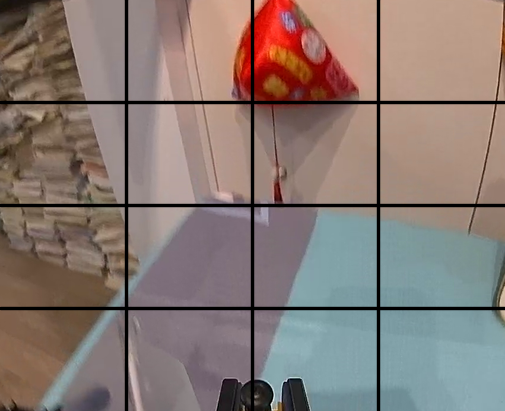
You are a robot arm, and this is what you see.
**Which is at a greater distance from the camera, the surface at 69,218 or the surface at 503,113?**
the surface at 69,218

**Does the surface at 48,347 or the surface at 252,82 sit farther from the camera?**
the surface at 48,347

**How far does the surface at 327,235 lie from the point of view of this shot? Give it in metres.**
0.425 m

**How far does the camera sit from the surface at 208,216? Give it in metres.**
0.487 m

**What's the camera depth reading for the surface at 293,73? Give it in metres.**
0.478 m

